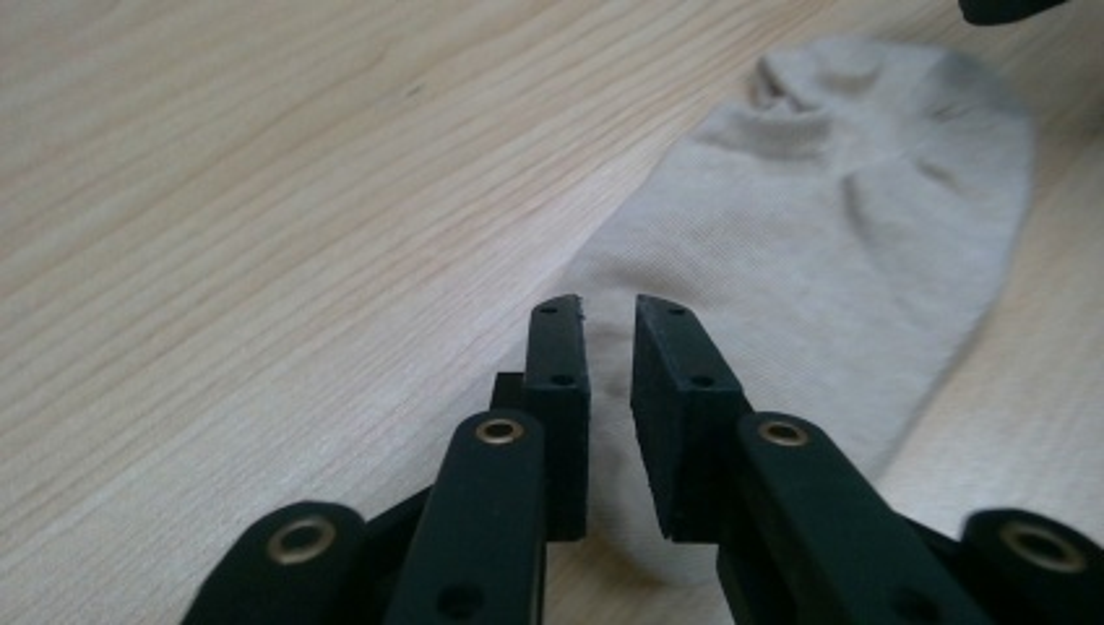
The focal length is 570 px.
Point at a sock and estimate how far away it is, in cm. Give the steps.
Position in the image: (818, 222)
Opposite edges: (651, 174), (916, 414)
Apparent span = √((916 - 651)² + (414 - 174)²) = 358 px
True span ≈ 8.8 cm
Distance = focal length · true span / apparent span = 570 · 8.8 / 358 = 14.0 cm
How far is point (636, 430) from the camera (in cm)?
9.6
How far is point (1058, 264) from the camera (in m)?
0.145
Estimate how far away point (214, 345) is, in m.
0.135
